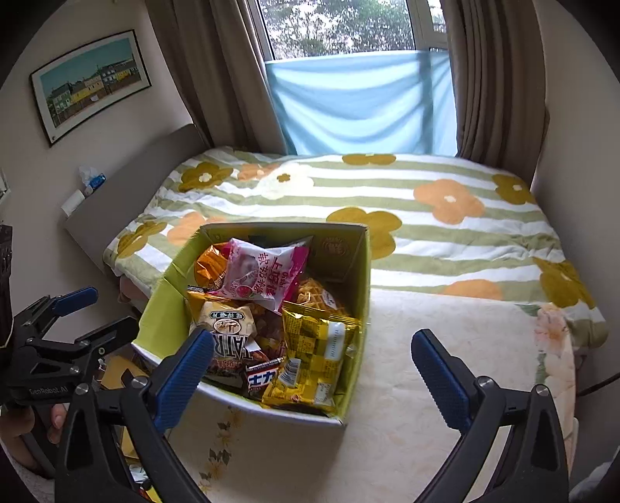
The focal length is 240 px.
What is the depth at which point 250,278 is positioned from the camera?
0.298 metres

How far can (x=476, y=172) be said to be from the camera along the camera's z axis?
85.9 cm

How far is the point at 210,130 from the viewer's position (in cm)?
129.5

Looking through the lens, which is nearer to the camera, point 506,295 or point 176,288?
point 176,288

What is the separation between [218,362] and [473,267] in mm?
681

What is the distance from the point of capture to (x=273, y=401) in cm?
22.2

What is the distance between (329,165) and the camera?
1.082 meters

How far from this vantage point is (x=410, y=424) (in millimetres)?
242

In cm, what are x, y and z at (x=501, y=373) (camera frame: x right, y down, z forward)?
(28.8, 16.4, 24.3)

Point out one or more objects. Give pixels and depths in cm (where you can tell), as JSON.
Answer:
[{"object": "window", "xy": [348, 27]}, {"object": "cream floral cover", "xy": [407, 387], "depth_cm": 28.0}, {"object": "pink-and-white pouch", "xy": [263, 274], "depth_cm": 30.5}, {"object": "pale gold bag", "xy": [227, 321], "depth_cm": 26.5}, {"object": "yellow checked packet", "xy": [314, 355], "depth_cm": 24.0}]

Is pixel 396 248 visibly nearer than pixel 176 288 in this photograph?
No

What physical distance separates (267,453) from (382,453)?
0.511 ft

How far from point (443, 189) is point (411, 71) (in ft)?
2.481

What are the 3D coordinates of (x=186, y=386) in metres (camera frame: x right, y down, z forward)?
(-0.052, 0.052, 0.081)

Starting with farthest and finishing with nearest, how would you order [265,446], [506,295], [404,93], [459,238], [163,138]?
[163,138], [404,93], [459,238], [506,295], [265,446]

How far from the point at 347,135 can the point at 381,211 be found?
0.794 m

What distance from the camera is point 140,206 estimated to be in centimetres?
102.0

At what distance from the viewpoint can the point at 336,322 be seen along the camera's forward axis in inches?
10.14
